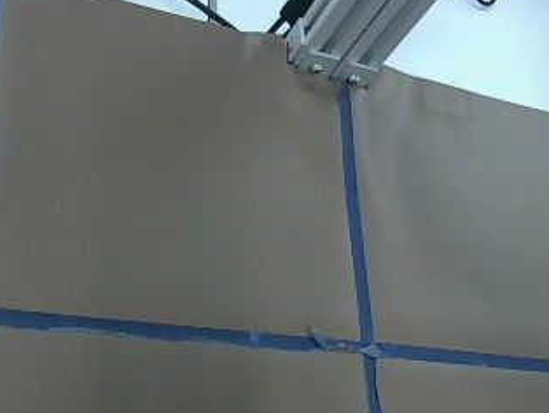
viewer distance to pixel [6, 35] ... 50.6 centimetres
closer to viewer pixel [315, 336] vs pixel [530, 254] ... pixel [315, 336]
measured distance pixel [315, 336] to pixel [403, 300] ... 7.8 centimetres
distance camera to pixel [523, 308] ... 58.4 centimetres
